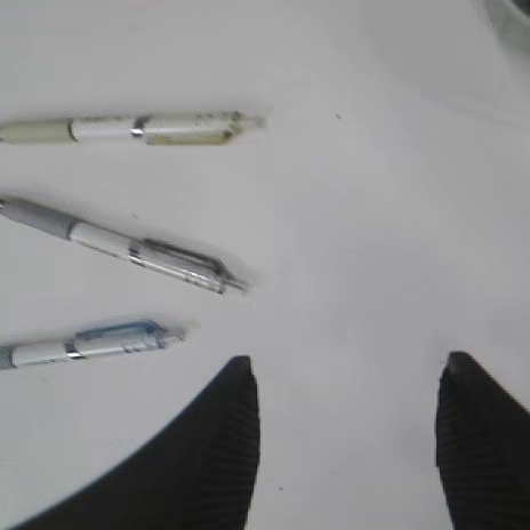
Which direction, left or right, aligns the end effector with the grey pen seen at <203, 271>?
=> Left.
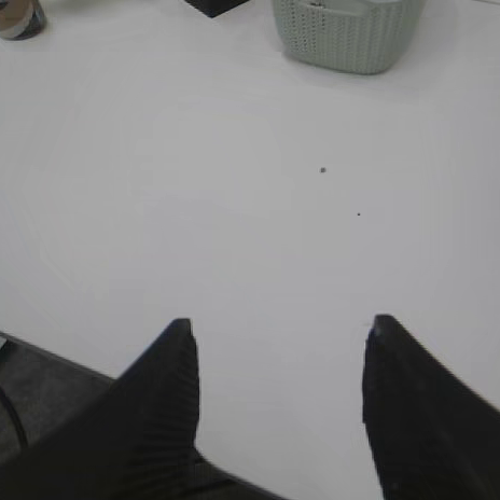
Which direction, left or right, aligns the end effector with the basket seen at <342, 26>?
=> Right.
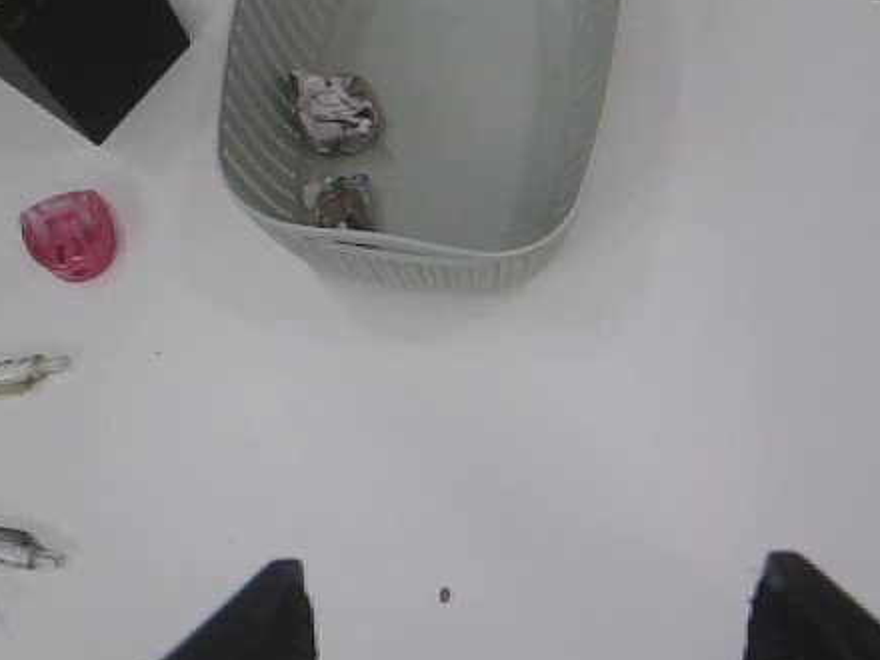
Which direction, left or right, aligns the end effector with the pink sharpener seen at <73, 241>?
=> Left.
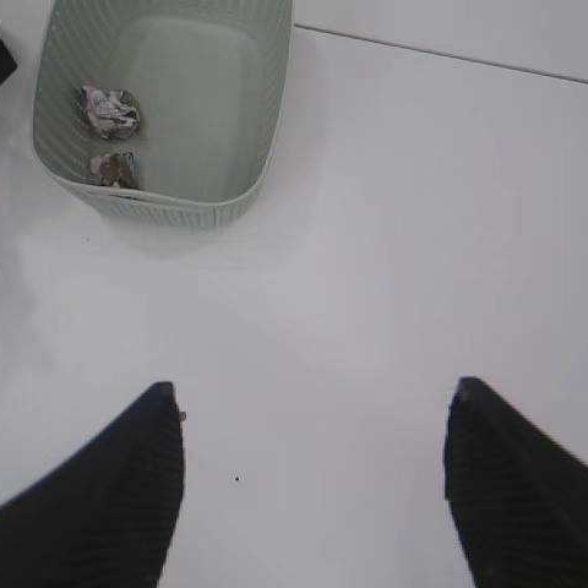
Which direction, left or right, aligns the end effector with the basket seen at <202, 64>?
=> Left.
